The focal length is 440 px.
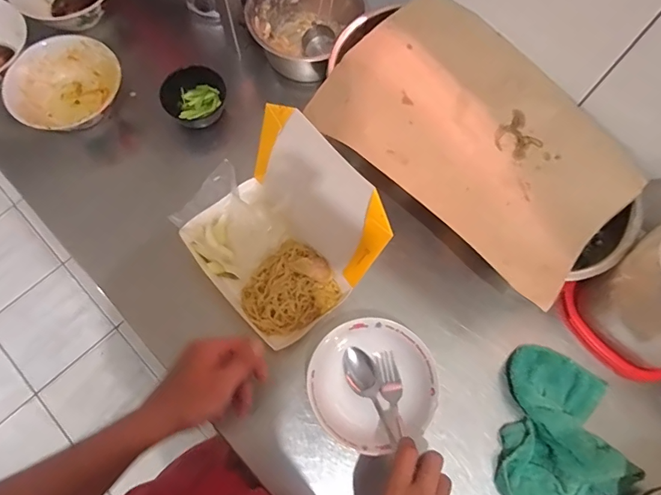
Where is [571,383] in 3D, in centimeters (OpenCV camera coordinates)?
(29.5, 16.7, 55.1)

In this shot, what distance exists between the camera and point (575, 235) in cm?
53.2

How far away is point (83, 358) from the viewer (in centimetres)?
137.1

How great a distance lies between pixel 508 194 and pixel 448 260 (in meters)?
0.12

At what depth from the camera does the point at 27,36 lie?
0.65 meters

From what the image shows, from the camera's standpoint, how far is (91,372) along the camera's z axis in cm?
136.9

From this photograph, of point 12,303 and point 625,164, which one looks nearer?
point 625,164

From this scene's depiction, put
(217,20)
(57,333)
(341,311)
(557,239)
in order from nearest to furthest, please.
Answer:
(557,239), (341,311), (217,20), (57,333)

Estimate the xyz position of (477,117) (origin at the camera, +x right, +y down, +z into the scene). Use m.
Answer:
(0.177, -0.156, 0.555)

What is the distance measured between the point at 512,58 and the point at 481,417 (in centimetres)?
45.4

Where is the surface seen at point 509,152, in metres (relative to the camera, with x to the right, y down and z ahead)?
(0.216, -0.115, 0.556)

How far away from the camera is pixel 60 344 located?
1360 millimetres

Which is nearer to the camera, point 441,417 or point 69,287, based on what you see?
point 441,417

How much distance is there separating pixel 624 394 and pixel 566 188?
269 mm

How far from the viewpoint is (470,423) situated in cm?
54.6

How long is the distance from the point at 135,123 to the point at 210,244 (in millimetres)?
275

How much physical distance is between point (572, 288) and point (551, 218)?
10.7cm

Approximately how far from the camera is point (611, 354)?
1.808 ft

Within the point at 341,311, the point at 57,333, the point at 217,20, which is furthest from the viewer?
the point at 57,333

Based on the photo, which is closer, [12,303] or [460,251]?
[460,251]

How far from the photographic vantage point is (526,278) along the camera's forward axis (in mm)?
478

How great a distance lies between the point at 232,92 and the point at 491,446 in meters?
0.67

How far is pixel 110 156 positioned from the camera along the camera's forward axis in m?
0.71
